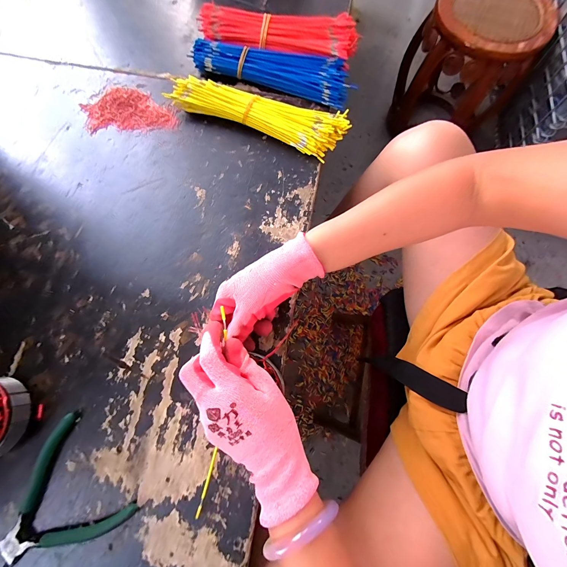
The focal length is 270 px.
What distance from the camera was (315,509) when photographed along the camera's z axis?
21.8 cm

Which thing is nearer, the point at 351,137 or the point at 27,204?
the point at 27,204

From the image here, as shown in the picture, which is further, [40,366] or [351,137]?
[351,137]

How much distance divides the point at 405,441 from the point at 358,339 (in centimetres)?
49.1

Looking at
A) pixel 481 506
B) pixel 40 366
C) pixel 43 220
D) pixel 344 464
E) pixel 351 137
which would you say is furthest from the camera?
pixel 351 137

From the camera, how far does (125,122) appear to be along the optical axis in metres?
0.41

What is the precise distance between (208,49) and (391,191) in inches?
15.06

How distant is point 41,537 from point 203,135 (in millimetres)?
530

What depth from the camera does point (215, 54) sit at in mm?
414

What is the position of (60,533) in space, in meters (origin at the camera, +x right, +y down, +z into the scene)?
(-0.235, 0.263, 0.280)

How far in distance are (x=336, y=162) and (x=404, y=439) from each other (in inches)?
37.16

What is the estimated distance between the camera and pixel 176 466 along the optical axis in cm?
29.7

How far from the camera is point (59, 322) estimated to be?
0.34 metres

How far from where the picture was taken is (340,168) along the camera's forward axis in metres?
1.03

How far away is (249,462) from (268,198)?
1.034 feet

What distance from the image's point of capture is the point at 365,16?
49.61 inches

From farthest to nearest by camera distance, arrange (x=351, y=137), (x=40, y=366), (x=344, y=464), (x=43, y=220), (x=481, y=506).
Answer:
(x=351, y=137) > (x=344, y=464) > (x=43, y=220) > (x=40, y=366) > (x=481, y=506)

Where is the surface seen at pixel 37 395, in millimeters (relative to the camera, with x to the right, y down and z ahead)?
(-301, 136, 324)

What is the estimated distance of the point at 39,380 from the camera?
328 mm

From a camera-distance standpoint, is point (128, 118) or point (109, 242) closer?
point (109, 242)

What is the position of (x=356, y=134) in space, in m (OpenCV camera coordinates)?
(0.295, -0.603, 1.075)

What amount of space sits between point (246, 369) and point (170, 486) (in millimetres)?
175

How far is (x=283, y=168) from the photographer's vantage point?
392 millimetres
